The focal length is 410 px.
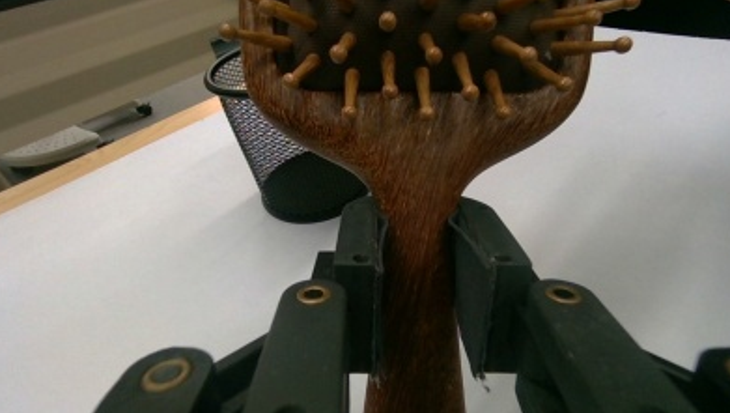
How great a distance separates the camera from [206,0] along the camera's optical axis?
1.314 meters

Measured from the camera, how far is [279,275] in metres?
0.242

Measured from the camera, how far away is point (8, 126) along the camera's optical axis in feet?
3.694

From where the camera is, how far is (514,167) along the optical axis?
287mm

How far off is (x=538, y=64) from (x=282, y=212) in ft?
0.724

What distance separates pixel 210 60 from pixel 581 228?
1.446 m

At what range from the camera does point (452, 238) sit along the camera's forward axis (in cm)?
8.7

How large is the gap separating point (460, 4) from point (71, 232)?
0.336 m

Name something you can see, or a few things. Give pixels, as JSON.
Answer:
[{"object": "mesh cup", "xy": [282, 159]}]

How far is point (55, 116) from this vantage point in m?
1.187

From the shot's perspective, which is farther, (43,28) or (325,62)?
(43,28)

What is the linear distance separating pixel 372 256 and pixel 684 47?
0.473m

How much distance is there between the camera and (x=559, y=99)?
82mm

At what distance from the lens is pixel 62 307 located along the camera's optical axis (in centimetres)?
25.0

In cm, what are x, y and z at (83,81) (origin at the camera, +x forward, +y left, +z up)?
(119.4, 82.2, 36.6)

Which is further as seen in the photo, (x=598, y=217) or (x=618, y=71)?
(x=618, y=71)

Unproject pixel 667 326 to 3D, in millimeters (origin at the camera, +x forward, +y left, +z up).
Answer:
(180, -138, -55)

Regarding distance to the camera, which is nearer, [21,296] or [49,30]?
[21,296]
